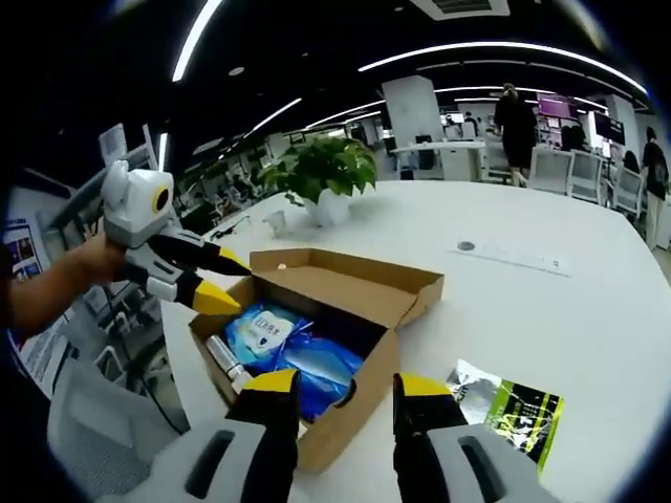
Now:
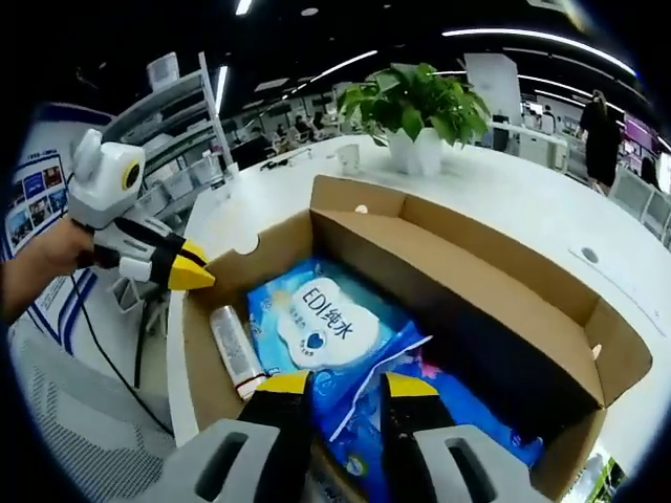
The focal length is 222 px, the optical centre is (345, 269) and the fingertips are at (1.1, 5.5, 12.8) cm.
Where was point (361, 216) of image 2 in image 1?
[282, 271]
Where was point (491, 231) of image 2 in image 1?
[367, 261]
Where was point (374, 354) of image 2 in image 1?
[288, 337]
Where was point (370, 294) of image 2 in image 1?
[288, 313]
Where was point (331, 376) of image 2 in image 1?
[273, 354]
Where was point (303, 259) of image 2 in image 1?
[252, 303]
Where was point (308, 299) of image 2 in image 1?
[258, 323]
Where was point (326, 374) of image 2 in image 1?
[271, 355]
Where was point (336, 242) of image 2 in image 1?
[267, 290]
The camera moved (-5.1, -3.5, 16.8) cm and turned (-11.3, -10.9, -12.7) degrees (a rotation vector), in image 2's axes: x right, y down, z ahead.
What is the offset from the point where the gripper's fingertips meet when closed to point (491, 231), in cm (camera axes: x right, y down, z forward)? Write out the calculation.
In image 1: (367, 261)
Lens distortion: too large to triangulate
Estimated depth ≈ 21.1 cm
Right of the camera ≈ 16.5 cm
Down from the camera ≈ -4.4 cm
Offset = (right, down, depth) − fingertips = (16.5, -4.4, 21.1) − (1.1, 5.5, 12.8) = (15.4, -9.9, 8.3) cm
Between the fingers? no
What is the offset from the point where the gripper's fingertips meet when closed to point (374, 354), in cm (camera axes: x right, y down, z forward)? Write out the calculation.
In image 1: (288, 337)
Lens distortion: small
Without the rotation = (288, 337) rotated by (11.3, 10.9, 12.7) degrees = (325, 281)
Disparity in y = 281 − 354 = -73 px
Pixels from centre = 281 − 269 = 12 px
Depth = (focal length × move down − pixels from centre × move ahead) ÷ disparity = (222 × (-3.5) − 12 × 16.8) ÷ (-73) = (-777 − 201.6) ÷ (-73) = -978.6 ÷ (-73) = 13.4 cm
Right of the camera ≈ 1.8 cm
Down from the camera ≈ 5.5 cm
Offset = (right, down, depth) − fingertips = (1.8, 5.5, 13.4) − (1.1, 5.5, 12.8) = (0.7, 0.0, 0.6) cm
Between the fingers? maybe
